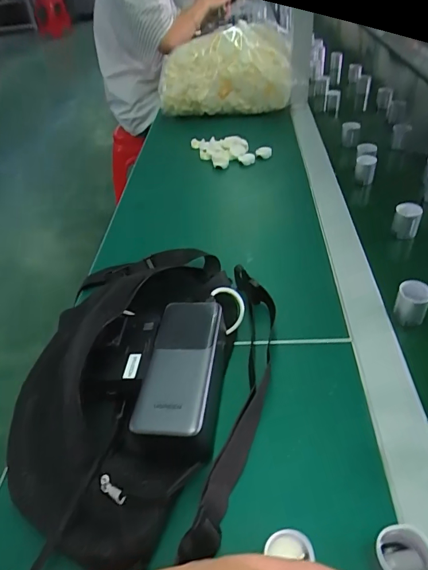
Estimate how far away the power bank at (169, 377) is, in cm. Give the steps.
Opposite edges: (186, 302), (163, 435)
True span ≈ 11.0 cm
Apparent span = √((186 - 163)² + (435 - 302)²) = 135 px
Focal length ≈ 410 px
Distance = focal length · true span / apparent span = 410 · 11.0 / 135 = 33.4 cm
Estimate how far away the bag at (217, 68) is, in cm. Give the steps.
Opposite edges: (161, 68), (291, 68)
True span ≈ 27.1 cm
Apparent span = 291 - 161 = 130 px
Distance = focal length · true span / apparent span = 410 · 27.1 / 130 = 85.5 cm
